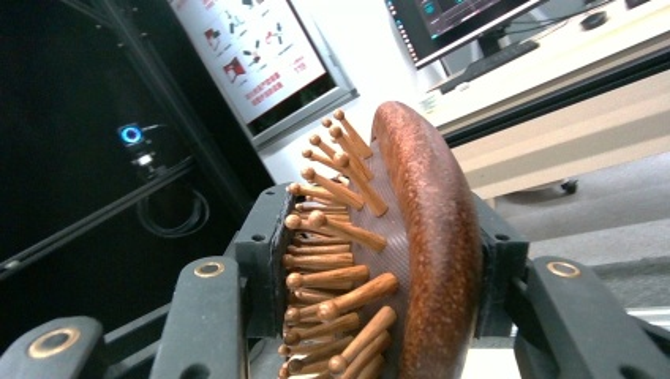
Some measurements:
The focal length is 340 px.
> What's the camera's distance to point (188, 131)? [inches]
54.6 inches
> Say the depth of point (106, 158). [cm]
125.1 centimetres
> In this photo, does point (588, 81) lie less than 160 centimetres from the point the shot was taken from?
yep
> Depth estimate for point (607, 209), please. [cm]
140.5 centimetres
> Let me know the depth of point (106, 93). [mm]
1285 millimetres
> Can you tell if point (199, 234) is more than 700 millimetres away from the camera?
yep
